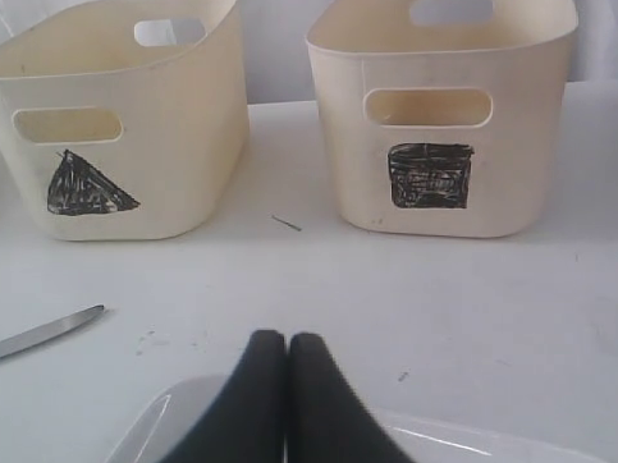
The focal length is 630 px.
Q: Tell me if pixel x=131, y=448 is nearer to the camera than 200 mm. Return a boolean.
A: False
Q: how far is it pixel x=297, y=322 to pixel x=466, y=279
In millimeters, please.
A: About 127 mm
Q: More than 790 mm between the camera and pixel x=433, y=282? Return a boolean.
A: False
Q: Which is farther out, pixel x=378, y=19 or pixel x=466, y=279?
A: Pixel x=378, y=19
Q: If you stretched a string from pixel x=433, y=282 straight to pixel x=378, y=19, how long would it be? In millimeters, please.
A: About 293 mm
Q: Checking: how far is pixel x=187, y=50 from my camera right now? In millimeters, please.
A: About 468 mm
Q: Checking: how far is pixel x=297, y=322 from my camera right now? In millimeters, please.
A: About 445 mm
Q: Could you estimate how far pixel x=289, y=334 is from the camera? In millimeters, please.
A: About 436 mm
